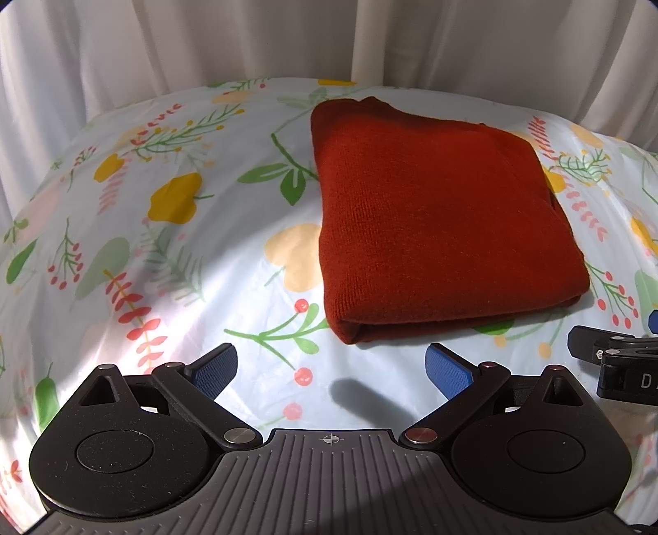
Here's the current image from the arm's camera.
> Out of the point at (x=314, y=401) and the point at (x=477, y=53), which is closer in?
The point at (x=314, y=401)
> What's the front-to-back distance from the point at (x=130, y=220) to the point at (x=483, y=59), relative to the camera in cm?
9.9 cm
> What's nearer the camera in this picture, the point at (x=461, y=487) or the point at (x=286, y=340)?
The point at (x=461, y=487)
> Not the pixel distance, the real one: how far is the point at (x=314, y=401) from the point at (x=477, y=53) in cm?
54.9 cm
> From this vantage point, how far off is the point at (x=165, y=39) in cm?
35.6 cm
